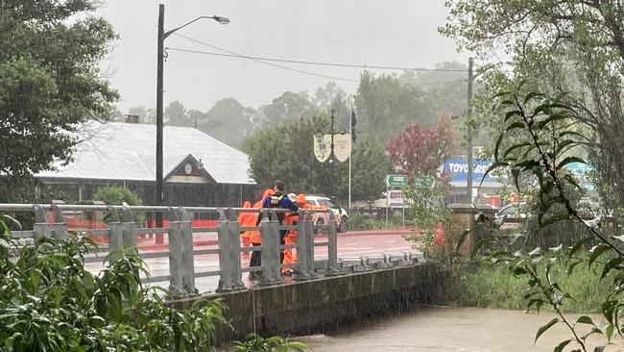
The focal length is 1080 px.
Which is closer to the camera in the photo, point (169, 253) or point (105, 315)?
point (105, 315)

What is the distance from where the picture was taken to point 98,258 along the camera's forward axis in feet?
33.8

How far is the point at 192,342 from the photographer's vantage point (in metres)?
4.12

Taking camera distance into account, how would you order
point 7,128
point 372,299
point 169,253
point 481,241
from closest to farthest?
1. point 481,241
2. point 169,253
3. point 372,299
4. point 7,128

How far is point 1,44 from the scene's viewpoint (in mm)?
26234

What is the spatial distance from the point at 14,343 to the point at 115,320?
791mm

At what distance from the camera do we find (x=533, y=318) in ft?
65.8

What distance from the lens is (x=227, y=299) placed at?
1262cm

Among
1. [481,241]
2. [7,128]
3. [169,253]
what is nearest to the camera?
[481,241]

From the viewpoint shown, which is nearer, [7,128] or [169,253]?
[169,253]

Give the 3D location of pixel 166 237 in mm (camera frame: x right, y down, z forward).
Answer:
(-1740, 729, 12867)

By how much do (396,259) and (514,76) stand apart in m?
5.06

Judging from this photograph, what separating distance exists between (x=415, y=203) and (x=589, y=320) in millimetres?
19115

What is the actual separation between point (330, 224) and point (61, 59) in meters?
12.1

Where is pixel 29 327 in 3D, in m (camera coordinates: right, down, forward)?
(-0.77, 0.41, 2.93)

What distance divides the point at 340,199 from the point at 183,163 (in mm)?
13007

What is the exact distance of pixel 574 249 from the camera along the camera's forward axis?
10.8ft

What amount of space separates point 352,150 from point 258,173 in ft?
22.2

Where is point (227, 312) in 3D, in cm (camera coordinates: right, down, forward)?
(-100, 160, 1263)

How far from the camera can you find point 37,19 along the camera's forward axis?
2780 centimetres

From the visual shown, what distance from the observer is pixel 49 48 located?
2644 centimetres

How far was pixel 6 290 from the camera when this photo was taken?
3.32 metres
